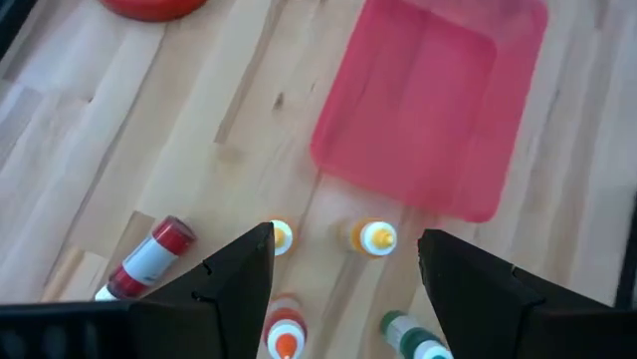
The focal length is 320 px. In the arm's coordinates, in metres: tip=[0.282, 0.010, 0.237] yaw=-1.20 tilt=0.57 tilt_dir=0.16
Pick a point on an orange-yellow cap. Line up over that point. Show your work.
Orange-yellow cap: at (286, 342)
Where the gripper would land: (301, 246)
Error right in the image ≈ -0.017 m
Error up in the image ≈ -0.071 m
Image right, in the arm's axes = (cos(yaw), sin(yaw)) = (cos(-1.20), sin(-1.20)) = (0.362, -0.932)
Image up, in the arm's axes = (-sin(yaw), cos(yaw)) = (0.932, 0.362)
Move = error right * image right + error up * image up = -0.017 * (0.362, -0.932) + (-0.071) * (0.932, 0.362) = (-0.072, -0.010) m
Goal = tip + move = (0.282, 0.010) + (-0.072, -0.010) = (0.210, 0.000) m
Distance to move = sqrt((-0.072)^2 + (-0.010)^2) = 0.073 m
Lined up before moving (within 0.02 m)? 0.073 >= 0.02, so no
